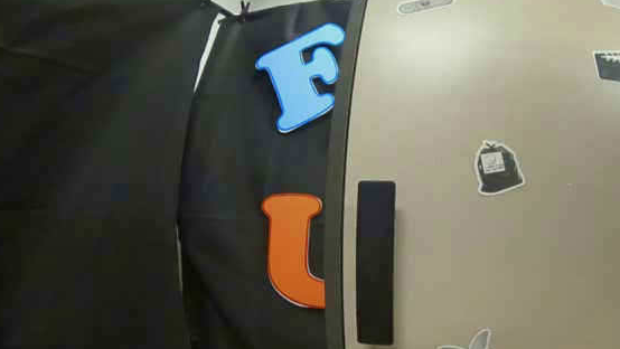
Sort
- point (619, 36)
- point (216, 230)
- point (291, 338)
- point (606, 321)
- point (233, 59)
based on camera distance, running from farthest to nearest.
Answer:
point (233, 59) > point (216, 230) > point (291, 338) > point (619, 36) > point (606, 321)

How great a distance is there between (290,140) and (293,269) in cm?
37.2

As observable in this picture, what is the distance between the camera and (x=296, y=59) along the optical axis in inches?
40.56

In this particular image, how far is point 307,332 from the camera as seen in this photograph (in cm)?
78.5

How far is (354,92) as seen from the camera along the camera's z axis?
1.169 feet

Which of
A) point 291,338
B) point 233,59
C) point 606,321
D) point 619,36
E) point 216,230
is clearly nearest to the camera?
point 606,321

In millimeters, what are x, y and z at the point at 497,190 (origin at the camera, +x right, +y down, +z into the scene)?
(164, 13, 285)

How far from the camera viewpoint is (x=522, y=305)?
254 mm

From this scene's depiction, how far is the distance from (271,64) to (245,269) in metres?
0.66

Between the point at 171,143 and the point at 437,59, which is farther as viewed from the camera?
the point at 171,143

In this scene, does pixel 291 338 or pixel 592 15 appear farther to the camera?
pixel 291 338

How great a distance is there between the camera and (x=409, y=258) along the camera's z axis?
0.987 feet

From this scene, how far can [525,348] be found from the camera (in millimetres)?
243

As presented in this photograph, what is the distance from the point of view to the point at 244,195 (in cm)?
94.6

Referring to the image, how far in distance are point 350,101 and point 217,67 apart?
877mm

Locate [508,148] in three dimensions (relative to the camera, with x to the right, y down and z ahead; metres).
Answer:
(0.177, -0.032, 0.289)

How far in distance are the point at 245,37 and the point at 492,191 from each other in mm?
1074

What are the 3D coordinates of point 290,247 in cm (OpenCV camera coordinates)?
(-5.2, 19.5, 85.4)

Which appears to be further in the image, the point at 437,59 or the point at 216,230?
the point at 216,230

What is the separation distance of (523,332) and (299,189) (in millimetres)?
695

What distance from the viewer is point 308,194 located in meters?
0.89

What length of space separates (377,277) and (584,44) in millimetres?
352

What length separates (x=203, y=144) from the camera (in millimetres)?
1018
